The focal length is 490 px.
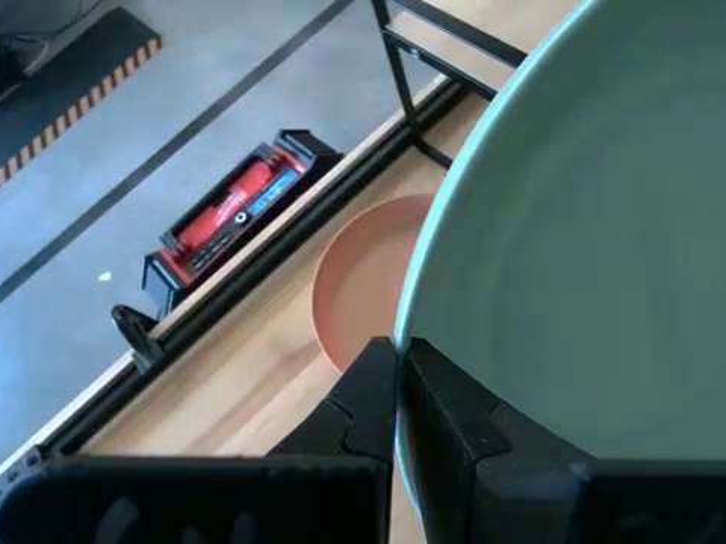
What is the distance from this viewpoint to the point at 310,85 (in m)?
1.809

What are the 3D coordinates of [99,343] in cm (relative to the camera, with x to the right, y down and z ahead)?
(-85.1, 23.2, 156.1)

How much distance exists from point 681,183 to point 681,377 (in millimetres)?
59

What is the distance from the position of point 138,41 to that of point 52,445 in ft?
7.469

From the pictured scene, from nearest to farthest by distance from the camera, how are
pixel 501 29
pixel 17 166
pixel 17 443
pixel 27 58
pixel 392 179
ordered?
pixel 501 29 < pixel 392 179 < pixel 17 443 < pixel 17 166 < pixel 27 58

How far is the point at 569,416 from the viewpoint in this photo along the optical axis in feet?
0.448

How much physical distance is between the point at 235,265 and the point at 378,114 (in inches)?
52.36

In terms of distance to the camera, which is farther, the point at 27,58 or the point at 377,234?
the point at 27,58

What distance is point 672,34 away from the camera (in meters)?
0.108

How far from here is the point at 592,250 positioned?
12.8 cm

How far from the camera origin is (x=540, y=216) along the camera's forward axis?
0.120 meters

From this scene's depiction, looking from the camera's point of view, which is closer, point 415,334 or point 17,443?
point 415,334

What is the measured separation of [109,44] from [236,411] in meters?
2.443

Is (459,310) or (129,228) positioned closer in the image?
(459,310)

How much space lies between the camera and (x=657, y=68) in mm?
112

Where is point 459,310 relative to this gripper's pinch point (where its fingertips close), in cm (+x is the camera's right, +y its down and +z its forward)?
(1.4, -1.1, 0.8)

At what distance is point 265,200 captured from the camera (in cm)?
110.3

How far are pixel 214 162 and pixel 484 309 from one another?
1788mm

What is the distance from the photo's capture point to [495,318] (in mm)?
123

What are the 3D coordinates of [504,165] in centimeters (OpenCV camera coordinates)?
(3.2, -2.4, 11.0)

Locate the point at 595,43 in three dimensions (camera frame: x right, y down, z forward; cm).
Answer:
(4.8, -4.8, 10.2)

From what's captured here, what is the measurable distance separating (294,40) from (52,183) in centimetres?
113.3

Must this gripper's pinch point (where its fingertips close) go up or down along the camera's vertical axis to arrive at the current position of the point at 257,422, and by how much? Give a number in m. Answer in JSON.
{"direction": "down", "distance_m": 0.106}

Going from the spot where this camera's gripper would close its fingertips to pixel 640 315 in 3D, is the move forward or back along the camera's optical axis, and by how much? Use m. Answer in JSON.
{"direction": "forward", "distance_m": 0.028}

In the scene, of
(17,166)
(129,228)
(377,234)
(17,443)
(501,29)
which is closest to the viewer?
(501,29)

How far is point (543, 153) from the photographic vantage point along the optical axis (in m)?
0.113

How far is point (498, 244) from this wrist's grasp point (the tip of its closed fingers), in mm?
36
